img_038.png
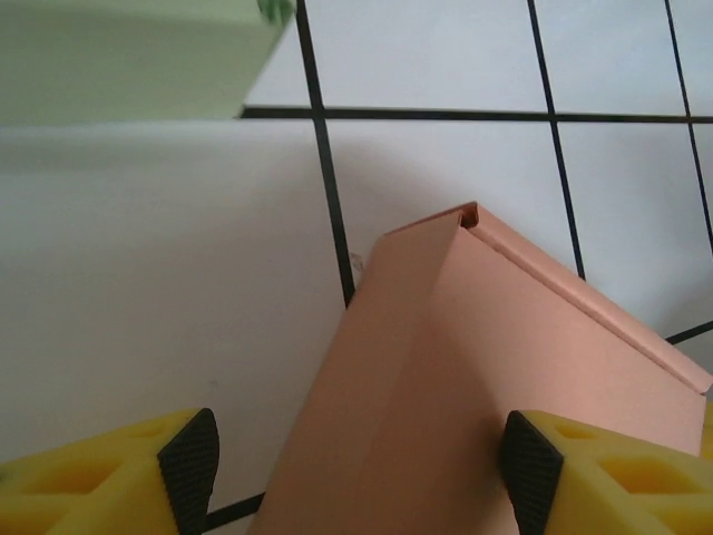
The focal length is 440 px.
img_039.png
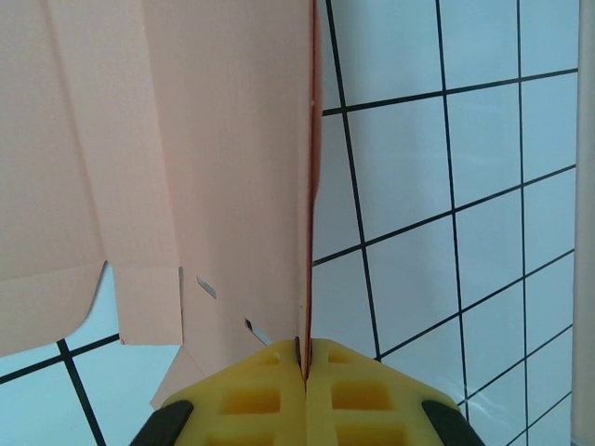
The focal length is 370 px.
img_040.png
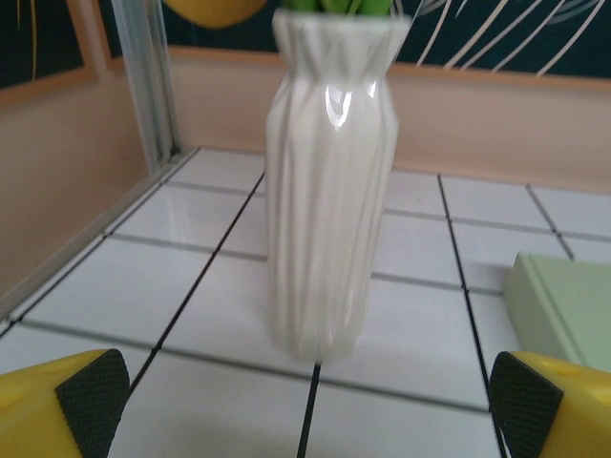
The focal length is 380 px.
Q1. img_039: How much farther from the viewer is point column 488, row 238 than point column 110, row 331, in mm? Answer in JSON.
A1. {"value_mm": 146}

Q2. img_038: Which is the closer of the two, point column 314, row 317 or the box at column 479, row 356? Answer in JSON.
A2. {"value": "box at column 479, row 356"}

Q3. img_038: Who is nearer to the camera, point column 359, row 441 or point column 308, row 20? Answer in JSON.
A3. {"value": "point column 359, row 441"}

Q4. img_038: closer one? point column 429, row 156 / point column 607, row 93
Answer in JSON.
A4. {"value": "point column 429, row 156"}

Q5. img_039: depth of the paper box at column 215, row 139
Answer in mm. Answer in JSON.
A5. {"value_mm": 164}

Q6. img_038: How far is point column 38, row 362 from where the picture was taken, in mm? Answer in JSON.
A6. {"value_mm": 93}

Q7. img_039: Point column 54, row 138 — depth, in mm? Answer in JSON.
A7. {"value_mm": 177}

